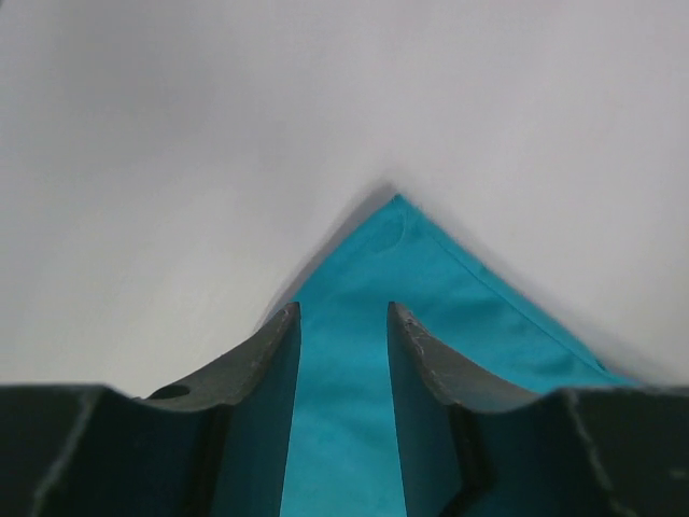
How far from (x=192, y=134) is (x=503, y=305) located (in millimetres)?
211

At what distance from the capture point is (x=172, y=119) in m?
0.23

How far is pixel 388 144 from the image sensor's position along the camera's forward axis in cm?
24.0

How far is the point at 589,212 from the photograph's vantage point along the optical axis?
0.25 m

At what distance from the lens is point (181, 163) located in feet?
0.76

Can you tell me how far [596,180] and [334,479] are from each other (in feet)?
0.81

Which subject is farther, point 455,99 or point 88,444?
point 455,99

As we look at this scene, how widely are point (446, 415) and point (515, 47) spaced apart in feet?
0.83

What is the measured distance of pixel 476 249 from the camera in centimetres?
24.9

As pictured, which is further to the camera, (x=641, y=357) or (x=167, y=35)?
(x=641, y=357)

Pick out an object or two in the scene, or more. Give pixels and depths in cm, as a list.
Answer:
- teal t-shirt (432, 280): 24.7 cm

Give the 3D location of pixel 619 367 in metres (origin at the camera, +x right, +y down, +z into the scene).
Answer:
(0.182, 0.067, 0.264)

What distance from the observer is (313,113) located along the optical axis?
23.6 cm

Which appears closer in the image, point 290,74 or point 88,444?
point 88,444

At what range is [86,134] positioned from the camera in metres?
0.23

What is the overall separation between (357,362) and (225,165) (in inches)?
5.50

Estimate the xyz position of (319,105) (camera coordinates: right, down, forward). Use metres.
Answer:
(-0.015, -0.093, 0.236)

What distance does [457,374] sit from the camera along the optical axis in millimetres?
82
